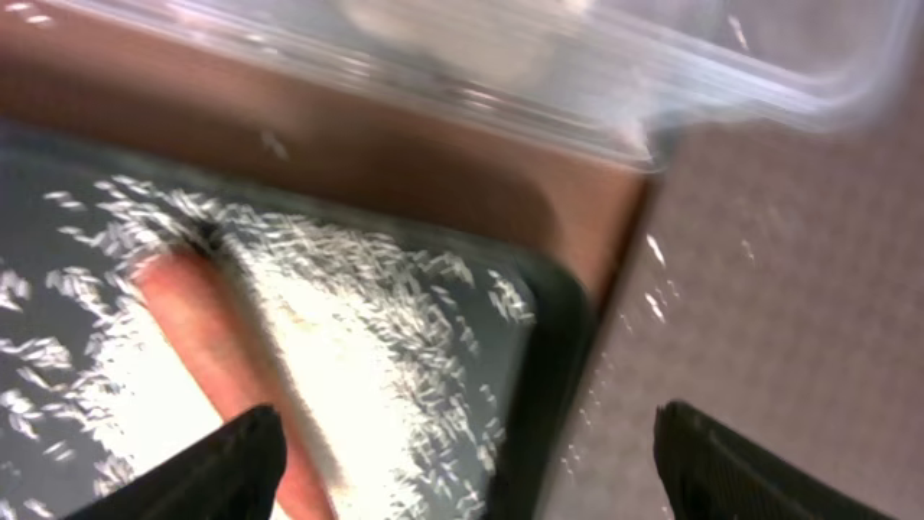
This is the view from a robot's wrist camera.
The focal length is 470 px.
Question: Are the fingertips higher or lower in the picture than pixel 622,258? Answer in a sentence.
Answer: In the picture, the fingertips appear lower than pixel 622,258.

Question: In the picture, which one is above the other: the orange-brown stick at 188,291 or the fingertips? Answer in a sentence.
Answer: In the picture, the orange-brown stick at 188,291 is above the fingertips.

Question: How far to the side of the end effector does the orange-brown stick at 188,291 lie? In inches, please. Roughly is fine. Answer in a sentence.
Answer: The left/right gap between the gripper fingers and the orange-brown stick at 188,291 measures 4 inches left.

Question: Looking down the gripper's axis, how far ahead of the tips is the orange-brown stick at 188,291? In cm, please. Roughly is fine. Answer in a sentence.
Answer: Only counting the approach direction, the orange-brown stick at 188,291 is forward of the fingertip plane by 7 centimeters.

